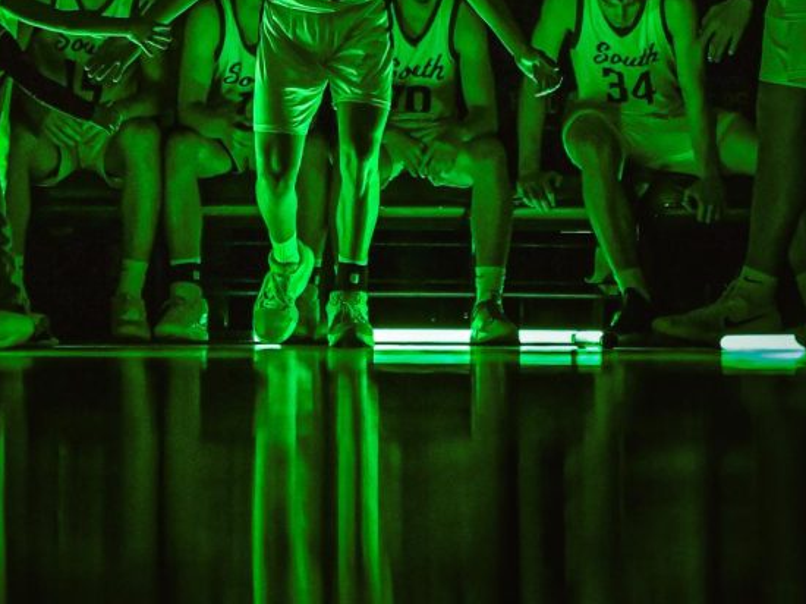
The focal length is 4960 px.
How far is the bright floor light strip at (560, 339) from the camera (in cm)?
1548.7
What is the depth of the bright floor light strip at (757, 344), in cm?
1183.2
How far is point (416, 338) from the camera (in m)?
15.747
